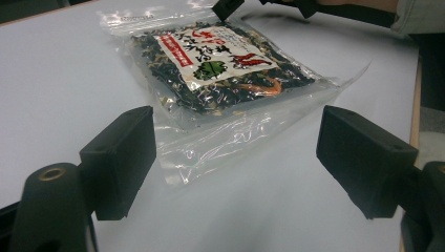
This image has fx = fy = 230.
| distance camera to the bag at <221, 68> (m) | 0.225 |
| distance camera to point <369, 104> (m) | 0.221 |
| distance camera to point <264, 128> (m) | 0.190 |
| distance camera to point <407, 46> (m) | 0.326 |
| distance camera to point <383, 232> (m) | 0.132 |
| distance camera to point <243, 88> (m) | 0.209 |
